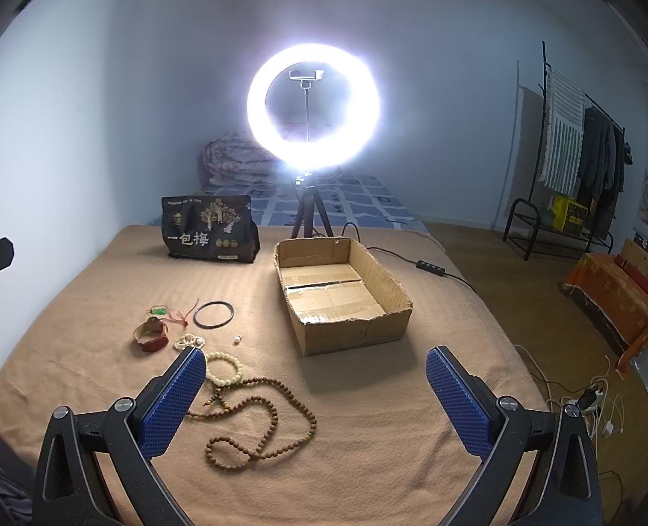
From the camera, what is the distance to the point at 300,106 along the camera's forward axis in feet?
4.650

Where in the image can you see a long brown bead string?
(274, 420)

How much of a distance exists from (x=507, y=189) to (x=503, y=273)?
939mm

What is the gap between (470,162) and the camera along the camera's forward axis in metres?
1.661

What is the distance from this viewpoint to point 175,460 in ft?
0.615

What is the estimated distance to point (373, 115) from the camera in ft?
1.412

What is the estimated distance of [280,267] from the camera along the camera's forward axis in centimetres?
53.8

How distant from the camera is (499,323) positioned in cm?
90.0

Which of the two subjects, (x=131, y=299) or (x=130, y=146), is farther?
(x=130, y=146)

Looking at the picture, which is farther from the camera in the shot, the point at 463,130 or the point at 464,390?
the point at 463,130

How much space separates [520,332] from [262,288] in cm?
103.5

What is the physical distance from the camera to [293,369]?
0.324 meters

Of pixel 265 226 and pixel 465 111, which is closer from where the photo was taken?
pixel 265 226

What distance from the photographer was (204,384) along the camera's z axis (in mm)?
285

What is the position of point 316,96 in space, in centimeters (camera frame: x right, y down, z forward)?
(-4.1, -102.8, 139.2)

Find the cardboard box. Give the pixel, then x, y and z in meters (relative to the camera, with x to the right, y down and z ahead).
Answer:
(343, 296), at (0.035, 0.059, 0.466)

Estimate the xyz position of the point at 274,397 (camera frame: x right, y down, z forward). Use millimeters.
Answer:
(-59, 162, 283)

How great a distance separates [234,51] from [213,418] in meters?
1.840

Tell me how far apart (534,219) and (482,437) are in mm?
2172
